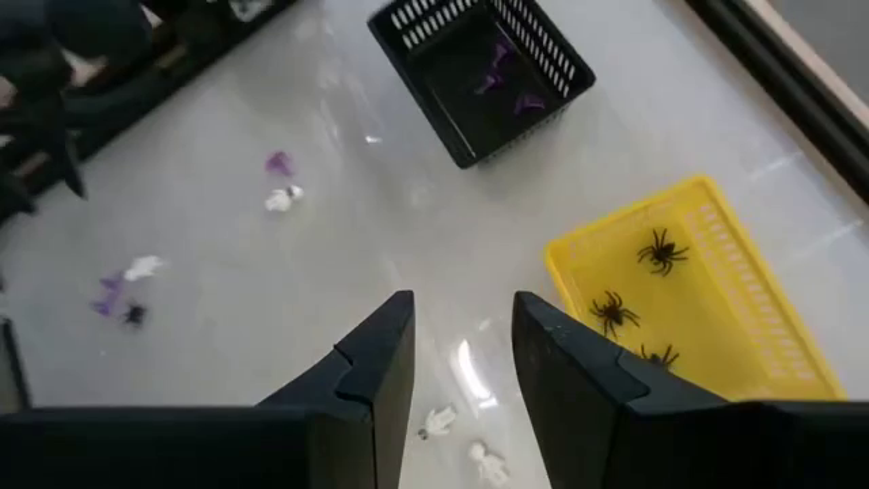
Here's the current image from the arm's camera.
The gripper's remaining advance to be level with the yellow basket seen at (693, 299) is 7.1in.
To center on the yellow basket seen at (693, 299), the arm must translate right.
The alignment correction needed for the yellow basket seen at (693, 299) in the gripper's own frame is 6.8in right and 3.5in down.
